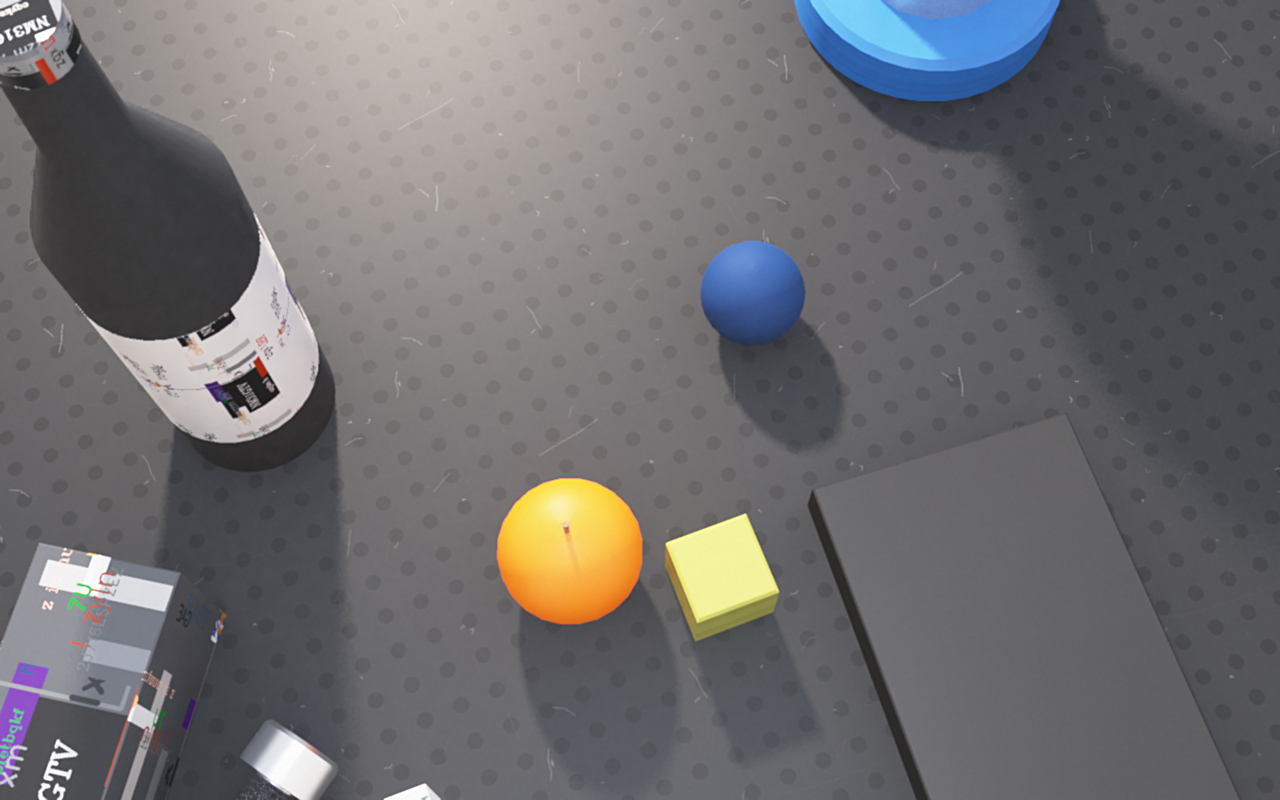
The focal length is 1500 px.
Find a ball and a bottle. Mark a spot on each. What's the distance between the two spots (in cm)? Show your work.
Ball: pixel (752, 293), depth ≈ 69.2 cm
Bottle: pixel (162, 253), depth ≈ 53.0 cm
Gap in the image plane ≈ 22.0 cm
Depth gap = 69.2 - 53.0 = 16.2 cm
Total distance = √(gap in the image plane² + depth gap²) = √(22.0² + 16.2²) = 27.3 cm
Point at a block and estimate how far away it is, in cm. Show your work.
Position in the image: (720, 577)
Edges: (703, 530), (739, 624)
Span in pixels = √((739 - 703)² + (624 - 530)²) = 101 px
Physical span ≈ 4.6 cm
Depth = focal length · physical span / span in pixels = 1500 · 4.6 / 101 = 68.3 cm
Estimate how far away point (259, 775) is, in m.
0.63
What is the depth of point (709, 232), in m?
0.76
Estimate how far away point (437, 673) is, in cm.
67.4
